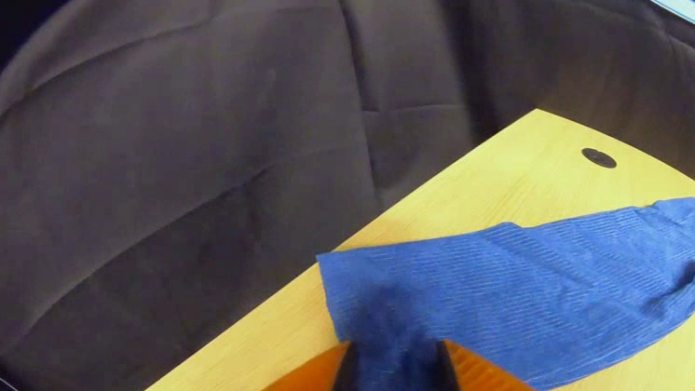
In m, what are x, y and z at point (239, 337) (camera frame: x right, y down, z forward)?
(-0.074, 0.099, 0.164)

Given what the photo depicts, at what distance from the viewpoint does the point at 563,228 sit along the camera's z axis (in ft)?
0.669

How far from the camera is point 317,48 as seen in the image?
0.481m

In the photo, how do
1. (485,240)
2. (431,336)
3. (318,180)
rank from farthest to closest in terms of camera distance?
(318,180) → (485,240) → (431,336)

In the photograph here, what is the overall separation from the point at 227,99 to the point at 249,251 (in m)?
0.344

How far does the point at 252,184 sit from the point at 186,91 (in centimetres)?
23.3

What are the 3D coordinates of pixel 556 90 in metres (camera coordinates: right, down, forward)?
(0.357, -0.237, 0.411)

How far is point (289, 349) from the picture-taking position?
15.3 cm

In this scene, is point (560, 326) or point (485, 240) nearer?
point (560, 326)

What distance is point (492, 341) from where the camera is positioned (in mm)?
138

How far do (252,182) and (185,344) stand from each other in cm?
46.8

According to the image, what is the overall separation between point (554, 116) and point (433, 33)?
11.36 inches

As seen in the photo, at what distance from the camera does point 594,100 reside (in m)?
0.358

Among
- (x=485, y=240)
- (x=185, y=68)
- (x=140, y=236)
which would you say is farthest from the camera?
(x=140, y=236)

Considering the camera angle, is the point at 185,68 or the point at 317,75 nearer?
the point at 185,68

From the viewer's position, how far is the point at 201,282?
0.540 m

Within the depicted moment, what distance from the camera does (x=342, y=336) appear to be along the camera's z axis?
0.153m

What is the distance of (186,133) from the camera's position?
1.392 feet

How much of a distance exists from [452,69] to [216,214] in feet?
1.811

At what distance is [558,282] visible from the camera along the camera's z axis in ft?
0.529

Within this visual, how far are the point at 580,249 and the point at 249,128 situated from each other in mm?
503

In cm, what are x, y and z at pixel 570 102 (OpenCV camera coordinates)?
(38.1, -21.3, 40.2)
